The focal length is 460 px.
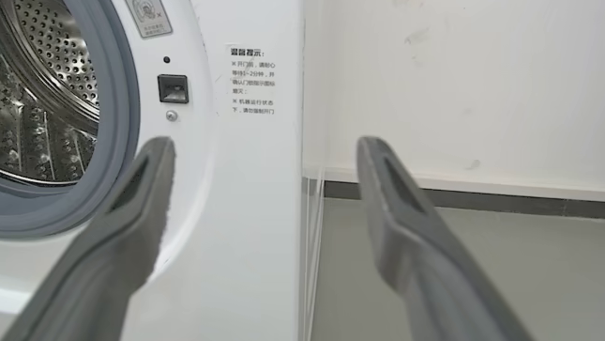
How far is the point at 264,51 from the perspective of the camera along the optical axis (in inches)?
11.69

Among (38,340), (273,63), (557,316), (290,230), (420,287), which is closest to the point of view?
(38,340)

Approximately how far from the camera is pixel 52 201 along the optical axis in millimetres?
420

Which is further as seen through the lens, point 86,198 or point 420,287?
point 86,198

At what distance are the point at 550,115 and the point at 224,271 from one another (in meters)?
0.77

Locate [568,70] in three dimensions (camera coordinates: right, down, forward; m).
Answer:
(0.485, -0.183, 0.871)

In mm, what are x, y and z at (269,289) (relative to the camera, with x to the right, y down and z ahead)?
(-29, 101, 406)

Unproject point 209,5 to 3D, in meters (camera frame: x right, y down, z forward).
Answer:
(-0.060, -0.106, 0.284)

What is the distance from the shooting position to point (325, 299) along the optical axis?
2.682ft

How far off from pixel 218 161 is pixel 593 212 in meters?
0.94

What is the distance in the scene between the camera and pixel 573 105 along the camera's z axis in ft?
2.96

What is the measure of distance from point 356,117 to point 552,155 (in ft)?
1.27

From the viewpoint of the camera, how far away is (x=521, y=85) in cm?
89.7

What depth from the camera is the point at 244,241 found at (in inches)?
14.99

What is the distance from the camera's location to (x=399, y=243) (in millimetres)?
90

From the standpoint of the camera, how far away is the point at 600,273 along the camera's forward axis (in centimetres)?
89.2

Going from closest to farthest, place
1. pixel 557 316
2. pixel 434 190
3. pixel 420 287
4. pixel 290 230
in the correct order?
pixel 420 287
pixel 290 230
pixel 557 316
pixel 434 190

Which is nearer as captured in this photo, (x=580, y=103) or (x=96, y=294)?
(x=96, y=294)

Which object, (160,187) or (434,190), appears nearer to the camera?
(160,187)

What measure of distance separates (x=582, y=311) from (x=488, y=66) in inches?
17.52

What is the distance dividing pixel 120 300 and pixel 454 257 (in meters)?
0.06

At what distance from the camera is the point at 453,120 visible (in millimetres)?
950

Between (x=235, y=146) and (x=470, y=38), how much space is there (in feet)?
2.22
